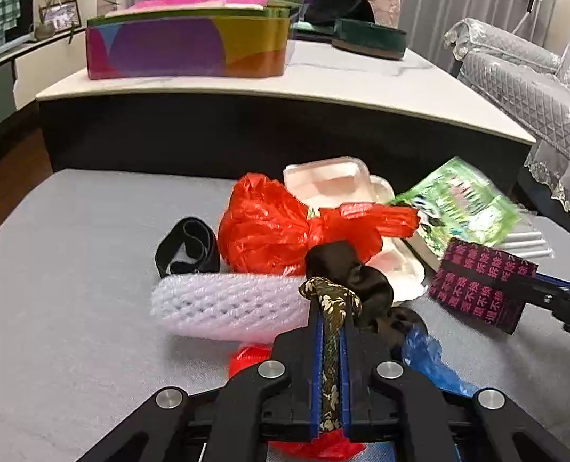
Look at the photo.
Let me know the depth of pixel (346, 387).

It's about 7.5 cm away.

Can you see whether pixel (117, 75) or pixel (465, 207) is farther from the camera?

That would be pixel (117, 75).

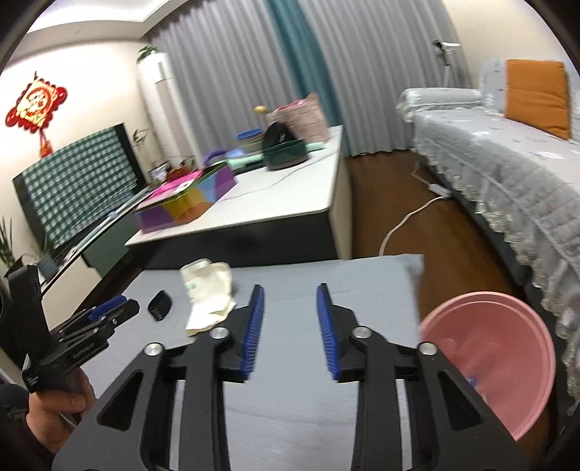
Let me know the depth of pixel (196, 387).

It's about 5.2 cm away.

Can you see whether pixel (398, 334) or pixel (318, 141) is farther from the camera?

That would be pixel (318, 141).

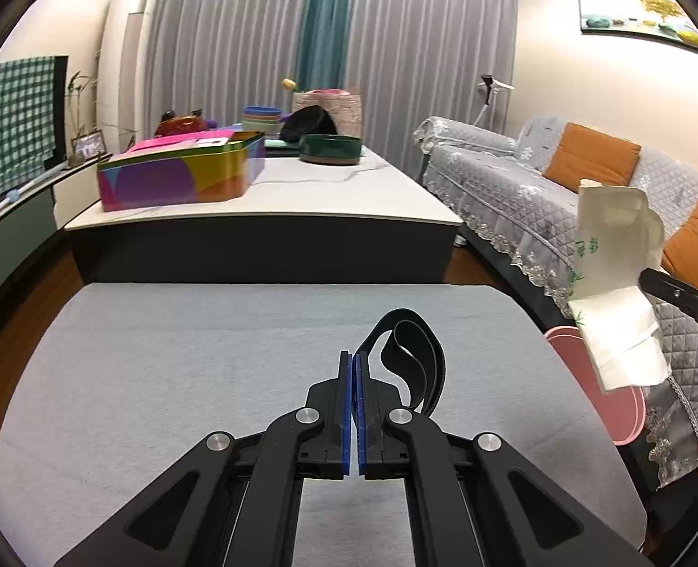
Let me know the depth of pixel (433, 359).

It's about 12.8 cm away.

Can you see whether pixel (544, 481) or pixel (583, 156) is farther from the camera?

That would be pixel (583, 156).

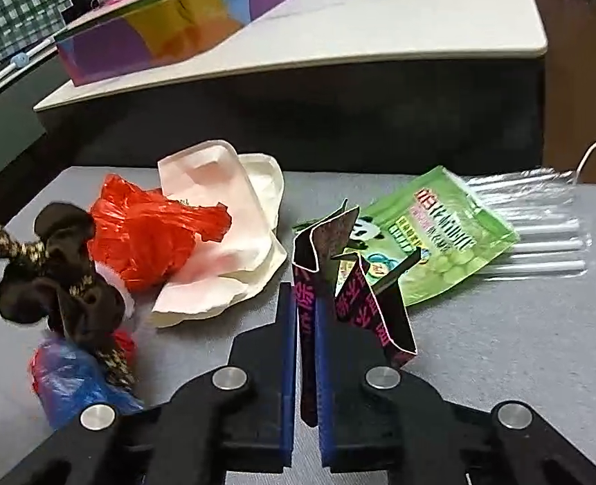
Let me know the depth of pixel (138, 252).

It's about 26.9 cm away.

Can you see whether pixel (405, 180) or pixel (480, 228) is farther from the camera?

That would be pixel (405, 180).

